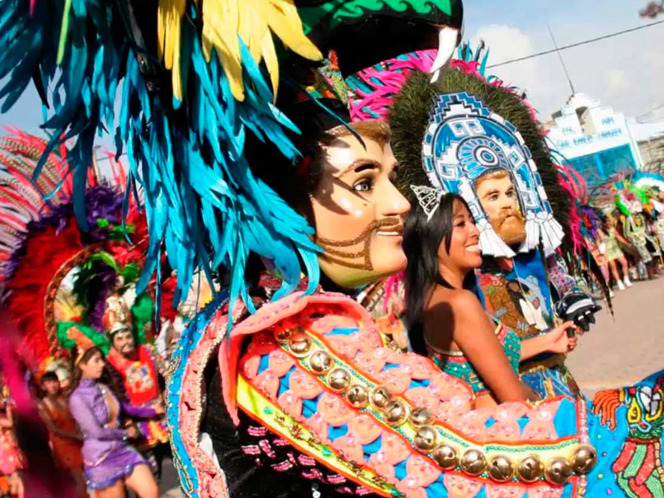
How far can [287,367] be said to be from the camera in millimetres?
1432

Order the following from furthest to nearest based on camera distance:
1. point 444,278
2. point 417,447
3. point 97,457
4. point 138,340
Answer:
1. point 138,340
2. point 97,457
3. point 444,278
4. point 417,447

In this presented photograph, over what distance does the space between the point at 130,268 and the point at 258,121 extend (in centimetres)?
396

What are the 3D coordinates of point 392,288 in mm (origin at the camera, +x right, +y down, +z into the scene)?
(295, 192, 3608)

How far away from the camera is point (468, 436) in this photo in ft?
4.38

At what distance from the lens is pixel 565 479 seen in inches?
50.9

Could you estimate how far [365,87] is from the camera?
314cm

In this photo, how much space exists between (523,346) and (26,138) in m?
2.31

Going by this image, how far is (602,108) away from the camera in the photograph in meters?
28.0

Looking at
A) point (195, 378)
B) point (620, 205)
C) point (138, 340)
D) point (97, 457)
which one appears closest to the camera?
point (195, 378)

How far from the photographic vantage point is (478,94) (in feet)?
10.6

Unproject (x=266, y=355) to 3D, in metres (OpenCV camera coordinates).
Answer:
(-0.13, 0.21, 1.46)

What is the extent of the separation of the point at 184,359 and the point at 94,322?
4.06 metres

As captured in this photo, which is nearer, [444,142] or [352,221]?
[352,221]

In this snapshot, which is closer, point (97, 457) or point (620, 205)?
point (97, 457)

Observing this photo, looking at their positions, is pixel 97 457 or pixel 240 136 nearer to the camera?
pixel 240 136

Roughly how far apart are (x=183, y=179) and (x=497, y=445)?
2.61ft

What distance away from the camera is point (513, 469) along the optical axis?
1.30 meters

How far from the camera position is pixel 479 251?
117 inches

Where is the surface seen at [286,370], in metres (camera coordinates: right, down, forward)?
(-0.09, 0.24, 1.43)

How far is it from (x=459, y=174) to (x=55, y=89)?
6.36 ft

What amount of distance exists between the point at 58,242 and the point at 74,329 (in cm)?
72

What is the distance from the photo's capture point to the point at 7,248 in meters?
3.02
